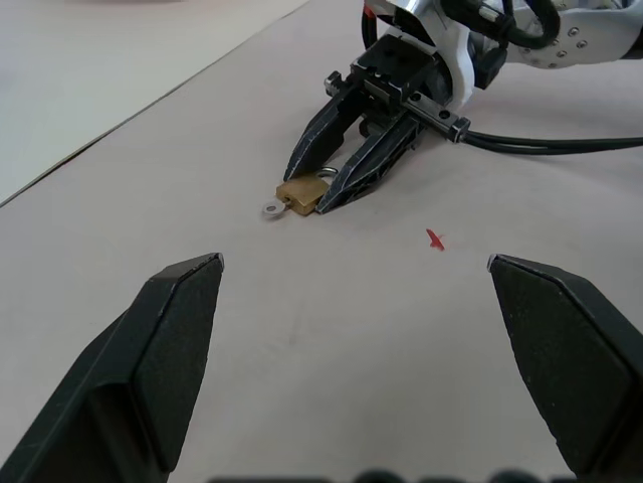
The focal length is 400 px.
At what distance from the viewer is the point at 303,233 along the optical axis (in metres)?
0.21

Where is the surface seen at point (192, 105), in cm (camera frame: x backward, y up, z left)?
(-28.2, 9.9, 9.3)

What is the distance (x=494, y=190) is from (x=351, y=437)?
17.3 cm

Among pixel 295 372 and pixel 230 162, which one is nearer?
pixel 295 372

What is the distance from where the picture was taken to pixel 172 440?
0.07m

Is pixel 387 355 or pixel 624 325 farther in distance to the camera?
pixel 387 355

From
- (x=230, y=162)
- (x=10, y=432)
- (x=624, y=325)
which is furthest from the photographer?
(x=230, y=162)

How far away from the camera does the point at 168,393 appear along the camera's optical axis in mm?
68

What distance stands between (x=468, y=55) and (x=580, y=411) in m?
0.21

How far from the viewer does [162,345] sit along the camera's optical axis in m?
0.07

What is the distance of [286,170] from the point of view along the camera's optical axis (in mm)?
231

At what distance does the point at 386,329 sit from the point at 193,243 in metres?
0.10

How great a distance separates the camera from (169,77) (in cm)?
30.2

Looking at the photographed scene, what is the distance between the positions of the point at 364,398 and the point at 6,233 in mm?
189

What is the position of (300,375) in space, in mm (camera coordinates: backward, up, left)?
(-158, -53, 8)

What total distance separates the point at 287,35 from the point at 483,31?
0.23 m

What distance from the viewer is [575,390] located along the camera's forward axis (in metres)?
0.07

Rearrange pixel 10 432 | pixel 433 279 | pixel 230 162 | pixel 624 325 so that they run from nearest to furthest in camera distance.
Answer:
pixel 624 325, pixel 10 432, pixel 433 279, pixel 230 162

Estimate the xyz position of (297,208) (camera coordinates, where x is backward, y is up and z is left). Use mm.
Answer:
(-218, 19, 13)

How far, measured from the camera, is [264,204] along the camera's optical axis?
0.22m

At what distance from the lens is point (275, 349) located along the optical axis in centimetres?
16.5

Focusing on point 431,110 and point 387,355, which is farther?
point 431,110

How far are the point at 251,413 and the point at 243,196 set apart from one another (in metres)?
0.12
